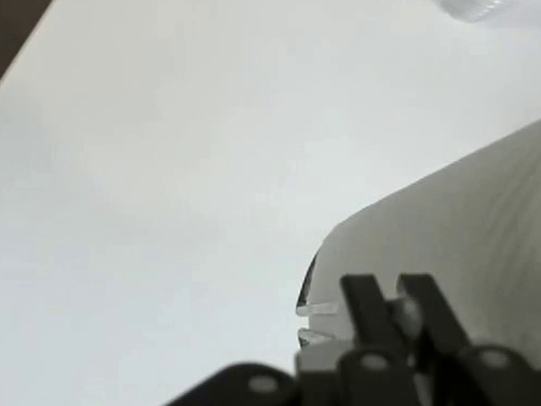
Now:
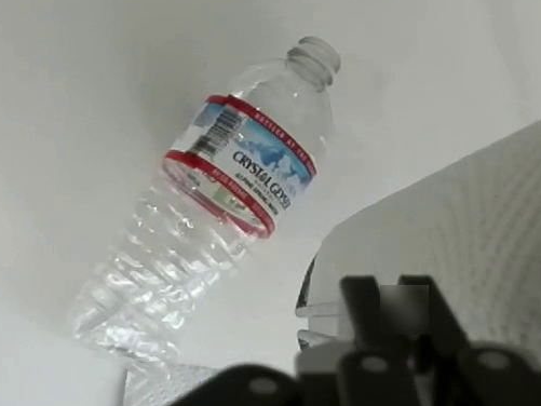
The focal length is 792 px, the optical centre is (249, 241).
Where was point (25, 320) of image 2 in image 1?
hidden
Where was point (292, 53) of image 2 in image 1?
out of view
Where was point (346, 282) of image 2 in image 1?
on the gripper
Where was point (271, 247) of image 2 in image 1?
out of view
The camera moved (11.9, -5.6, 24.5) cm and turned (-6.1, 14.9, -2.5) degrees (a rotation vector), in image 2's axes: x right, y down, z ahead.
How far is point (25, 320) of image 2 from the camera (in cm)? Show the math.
In image 1: hidden, so can't triangulate
Depth ~ 40.0 cm
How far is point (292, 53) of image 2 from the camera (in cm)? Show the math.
In image 1: out of view, so can't triangulate
Depth ~ 44.3 cm
